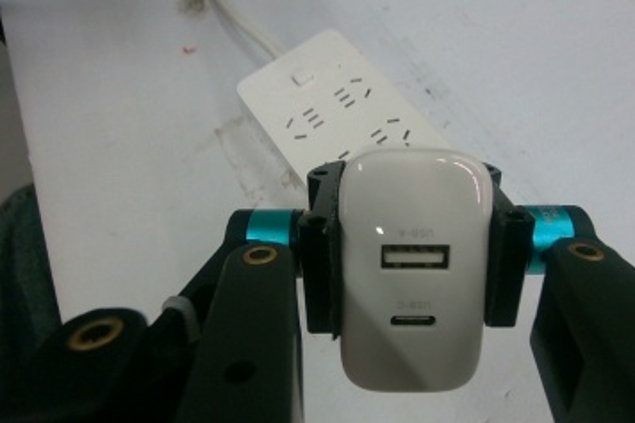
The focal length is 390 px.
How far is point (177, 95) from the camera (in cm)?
30.9
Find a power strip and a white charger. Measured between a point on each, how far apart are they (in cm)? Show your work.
Power strip: at (325, 104), depth ≈ 25.6 cm
White charger: at (414, 200), depth ≈ 9.2 cm
Difference in the image plane ≈ 8.0 cm
Depth difference = 25.6 - 9.2 = 16.4 cm
Straight-line distance = √(difference in the image plane² + depth difference²) = √(8.0² + 16.4²) = 18.2 cm
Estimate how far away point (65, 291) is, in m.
0.256
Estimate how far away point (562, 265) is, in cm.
7.4
